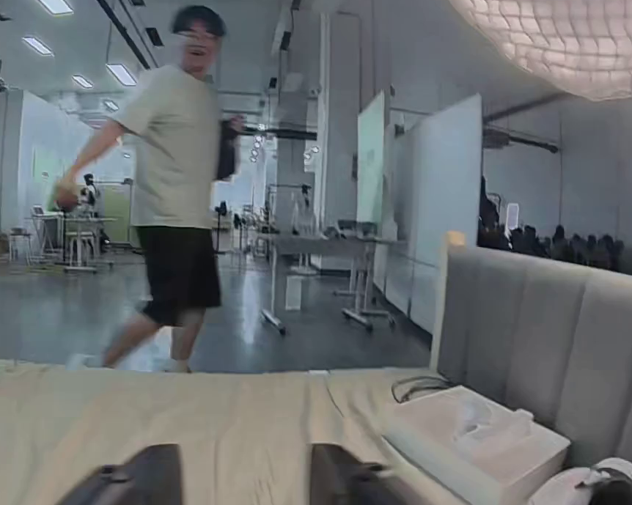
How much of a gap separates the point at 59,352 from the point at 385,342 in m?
2.36

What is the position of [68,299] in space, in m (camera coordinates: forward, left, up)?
(3.694, 2.485, -0.461)

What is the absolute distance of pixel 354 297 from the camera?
477.1cm

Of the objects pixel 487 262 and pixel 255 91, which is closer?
pixel 487 262

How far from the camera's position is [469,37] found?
6596 millimetres

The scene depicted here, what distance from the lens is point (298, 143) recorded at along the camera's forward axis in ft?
23.70

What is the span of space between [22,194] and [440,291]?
7.11 metres

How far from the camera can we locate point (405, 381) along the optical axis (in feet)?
3.50

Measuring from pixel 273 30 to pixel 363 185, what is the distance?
4158 mm

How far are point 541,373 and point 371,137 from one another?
396.1 cm

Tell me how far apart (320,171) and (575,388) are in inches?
229.91

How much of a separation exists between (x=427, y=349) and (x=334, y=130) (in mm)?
4032

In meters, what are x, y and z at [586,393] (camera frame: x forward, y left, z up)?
(0.608, -0.477, -0.229)

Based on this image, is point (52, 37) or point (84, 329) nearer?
point (84, 329)

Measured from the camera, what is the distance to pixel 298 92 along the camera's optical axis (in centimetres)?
728.1

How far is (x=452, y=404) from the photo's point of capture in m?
0.78

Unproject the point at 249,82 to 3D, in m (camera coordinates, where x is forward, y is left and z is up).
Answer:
(7.521, 1.174, 3.262)

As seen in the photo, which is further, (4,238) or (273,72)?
(273,72)

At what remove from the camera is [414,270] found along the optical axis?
3782mm

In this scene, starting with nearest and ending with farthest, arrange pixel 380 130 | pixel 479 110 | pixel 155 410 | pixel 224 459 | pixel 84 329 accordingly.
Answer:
pixel 224 459 → pixel 155 410 → pixel 479 110 → pixel 84 329 → pixel 380 130

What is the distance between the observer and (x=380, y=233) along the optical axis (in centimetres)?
390.1

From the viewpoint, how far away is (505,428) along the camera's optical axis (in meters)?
0.65

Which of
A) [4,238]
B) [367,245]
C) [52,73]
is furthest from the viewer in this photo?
[52,73]
